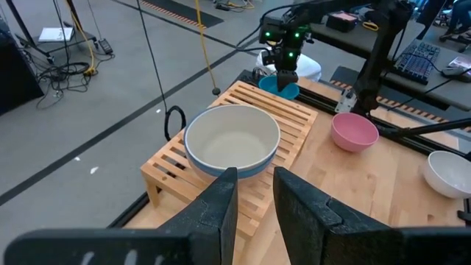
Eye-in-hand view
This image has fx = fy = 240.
In the wrist camera's frame, what's the left/right, up/down and forward/back translation from the blue bowl @ <267, 84> to the pink bowl @ <354, 132>? Answer: 27.9 cm right, then 19.1 cm down, then 13.7 cm back
Getting the pink bowl @ <354, 132> to the white bowl @ <447, 168> means moving it which way on screen, right or left? Answer: Right
With respect to the picture, does the blue bowl @ <267, 84> head down or up to reach the white bowl @ <447, 168>? Answer: Down
Is the 8 cm opening of the gripper wide enough for the pink bowl @ <354, 132>? Reply YES or NO. Answer: NO
